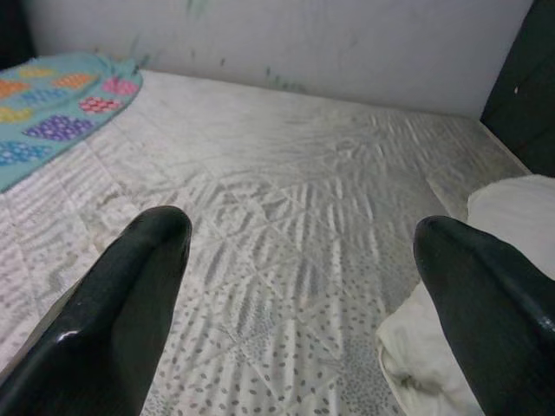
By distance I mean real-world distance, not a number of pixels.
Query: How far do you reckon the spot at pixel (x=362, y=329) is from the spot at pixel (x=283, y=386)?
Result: About 14.2 cm apart.
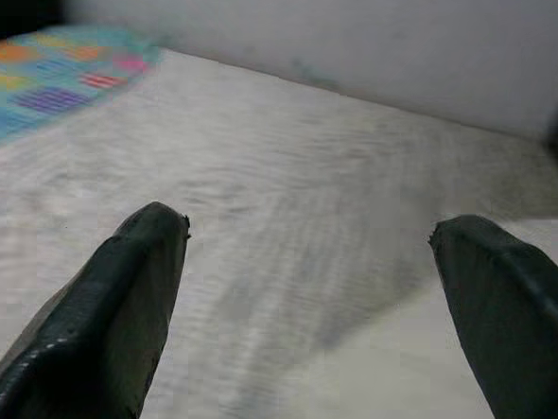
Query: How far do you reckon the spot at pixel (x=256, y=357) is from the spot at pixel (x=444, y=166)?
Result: About 70.6 cm apart.
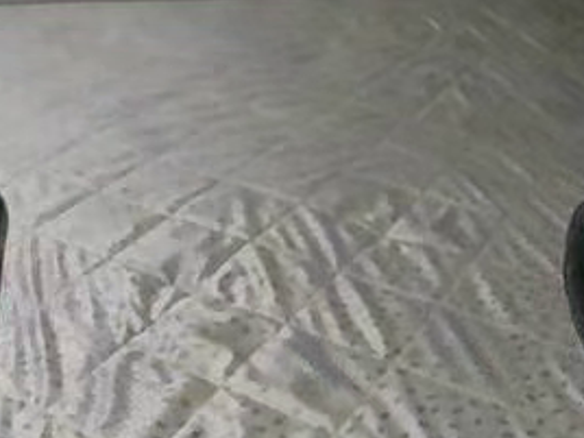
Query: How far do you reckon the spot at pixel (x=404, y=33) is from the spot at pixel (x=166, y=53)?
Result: About 38.2 cm apart.
